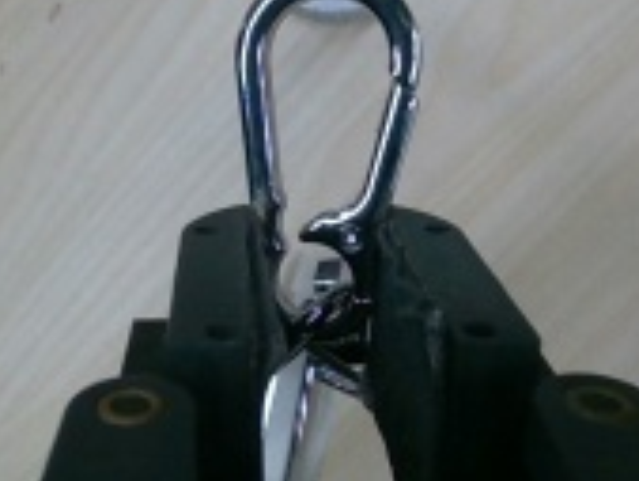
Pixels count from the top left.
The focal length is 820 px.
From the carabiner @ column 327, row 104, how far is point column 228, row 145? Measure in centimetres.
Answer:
I get 4.2 centimetres.
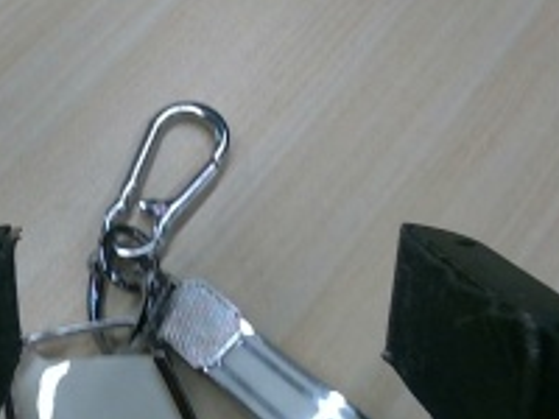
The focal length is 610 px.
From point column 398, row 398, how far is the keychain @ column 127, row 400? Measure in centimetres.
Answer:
I get 6.3 centimetres.
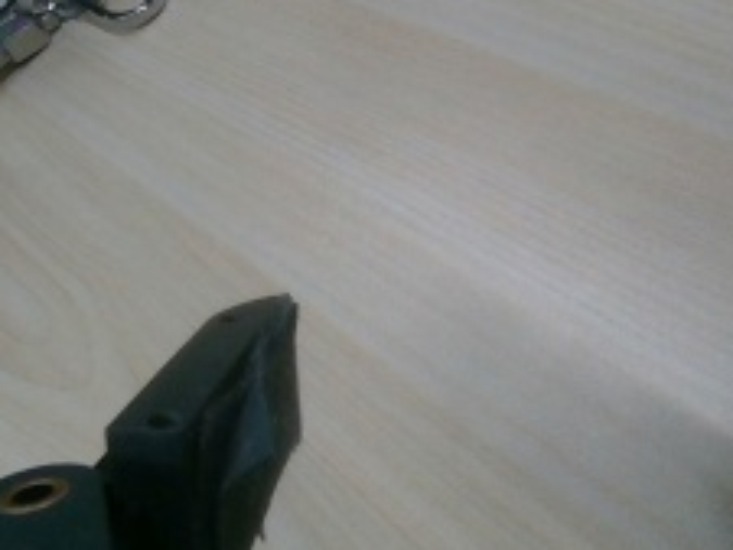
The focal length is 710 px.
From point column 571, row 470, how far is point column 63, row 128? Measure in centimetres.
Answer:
I get 19.9 centimetres.
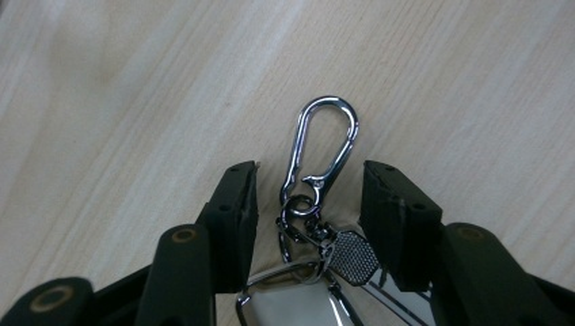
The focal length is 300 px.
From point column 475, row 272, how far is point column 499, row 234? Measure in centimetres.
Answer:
I get 7.2 centimetres.
